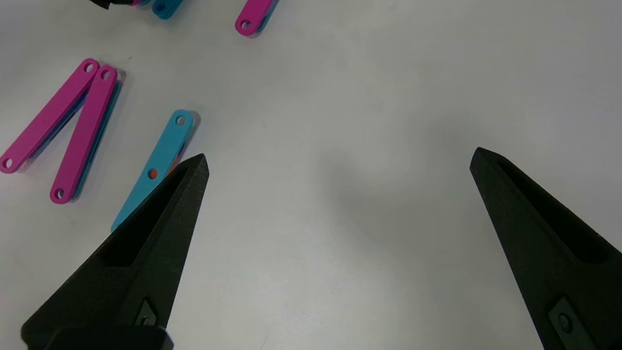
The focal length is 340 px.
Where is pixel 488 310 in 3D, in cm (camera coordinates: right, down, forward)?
(12.4, 9.5, 23.7)

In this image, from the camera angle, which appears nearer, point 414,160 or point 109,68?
point 414,160

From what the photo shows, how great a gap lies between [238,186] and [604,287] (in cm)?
24.5

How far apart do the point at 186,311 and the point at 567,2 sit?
1.283ft

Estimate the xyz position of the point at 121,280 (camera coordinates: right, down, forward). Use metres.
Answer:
(-0.040, 0.022, 0.073)

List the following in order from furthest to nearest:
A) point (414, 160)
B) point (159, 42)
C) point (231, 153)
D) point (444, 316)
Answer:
1. point (159, 42)
2. point (231, 153)
3. point (414, 160)
4. point (444, 316)

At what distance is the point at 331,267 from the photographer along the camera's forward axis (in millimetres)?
259

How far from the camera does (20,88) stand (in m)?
0.334

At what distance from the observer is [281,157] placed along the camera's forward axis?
28.2 cm

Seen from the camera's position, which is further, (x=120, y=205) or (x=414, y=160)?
(x=120, y=205)

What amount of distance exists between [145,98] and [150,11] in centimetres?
8.9

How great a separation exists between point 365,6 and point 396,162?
14.1 cm

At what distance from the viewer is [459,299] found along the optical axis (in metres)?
0.242

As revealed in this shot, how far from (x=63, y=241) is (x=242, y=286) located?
0.168 m

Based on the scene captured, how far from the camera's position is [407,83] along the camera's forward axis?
278 mm

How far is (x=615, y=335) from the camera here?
63mm

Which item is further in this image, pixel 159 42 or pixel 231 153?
pixel 159 42

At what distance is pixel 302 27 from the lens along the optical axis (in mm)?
302

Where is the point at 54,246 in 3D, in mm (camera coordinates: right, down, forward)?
(-223, 62, 297)

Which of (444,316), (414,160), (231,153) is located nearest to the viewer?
(444,316)

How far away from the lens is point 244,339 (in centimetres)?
25.8

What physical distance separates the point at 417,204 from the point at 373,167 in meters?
0.043

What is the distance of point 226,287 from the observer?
0.268 m
